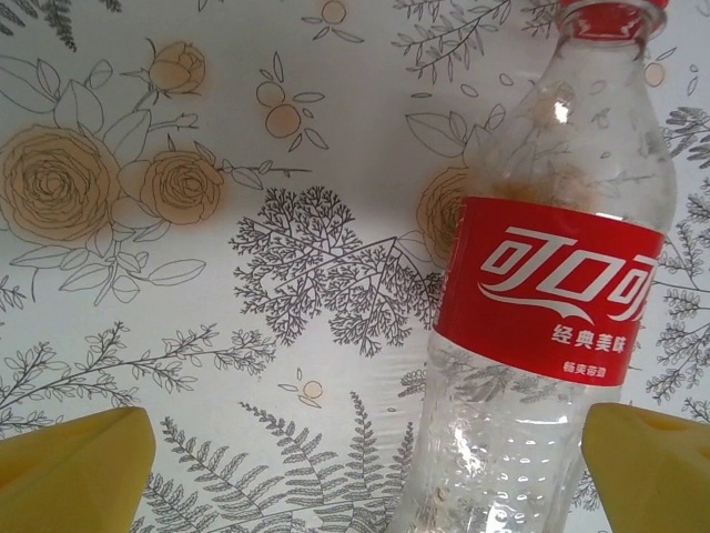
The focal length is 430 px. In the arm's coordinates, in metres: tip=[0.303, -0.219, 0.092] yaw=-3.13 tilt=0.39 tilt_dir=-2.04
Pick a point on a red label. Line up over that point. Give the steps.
Red label: pixel (548, 283)
Where the gripper would land: (328, 336)
Error right in the image ≈ 0.053 m
Error up in the image ≈ 0.026 m
Image right, in the arm's axes = (cos(yaw), sin(yaw)) = (cos(-3.13), sin(-3.13)) = (-1.000, -0.012)
Image up, in the arm's axes = (-sin(yaw), cos(yaw)) = (0.012, -1.000)
Move = error right * image right + error up * image up = 0.053 * (-1.000, -0.012) + 0.026 * (0.012, -1.000) = (-0.053, -0.027) m
Goal = tip + move = (0.303, -0.219) + (-0.053, -0.027) = (0.250, -0.246) m
Distance to move = sqrt((-0.053)^2 + (-0.027)^2) = 0.059 m
Already lined up (within 0.02 m)? 0.059 >= 0.02, so no
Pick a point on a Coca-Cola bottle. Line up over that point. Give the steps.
Coca-Cola bottle: pixel (568, 208)
Where the gripper would land: (328, 336)
Error right in the image ≈ 0.060 m
Error up in the image ≈ 0.046 m
Image right, in the arm's axes = (cos(yaw), sin(yaw)) = (cos(-3.13), sin(-3.13)) = (-1.000, -0.012)
Image up, in the arm's axes = (-sin(yaw), cos(yaw)) = (0.012, -1.000)
Move = error right * image right + error up * image up = 0.060 * (-1.000, -0.012) + 0.046 * (0.012, -1.000) = (-0.059, -0.047) m
Goal = tip + move = (0.303, -0.219) + (-0.059, -0.047) = (0.244, -0.266) m
Distance to move = sqrt((-0.059)^2 + (-0.047)^2) = 0.075 m
Already lined up (within 0.02 m)? 0.075 >= 0.02, so no
